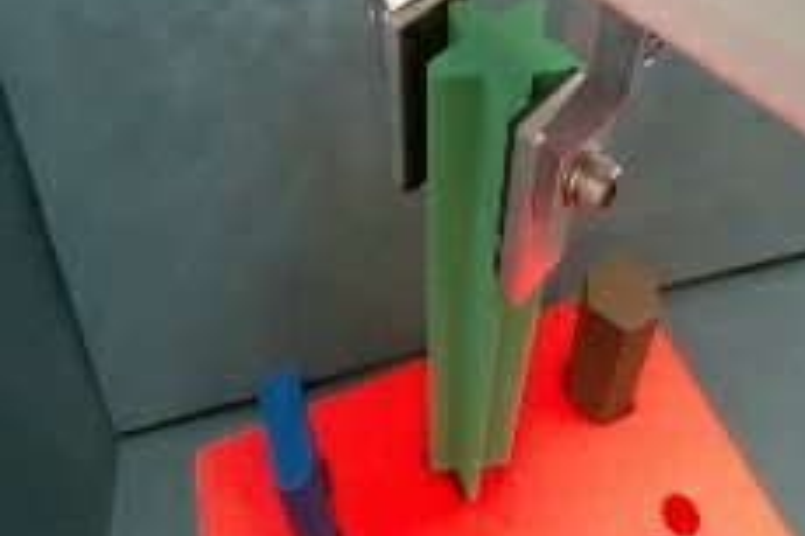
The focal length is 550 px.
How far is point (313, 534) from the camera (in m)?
0.204
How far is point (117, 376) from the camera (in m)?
0.303
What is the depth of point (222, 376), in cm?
31.3
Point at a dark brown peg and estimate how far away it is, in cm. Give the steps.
Pixel: (617, 320)
Opposite edges: (574, 332), (646, 346)
Size in the image = sqrt((646 - 574)^2 + (346 - 332)^2) = 73 px
Real size ≈ 2.9 cm
Depth = focal length * real size / size in the image = 550 * 2.9 / 73 = 21.8 cm
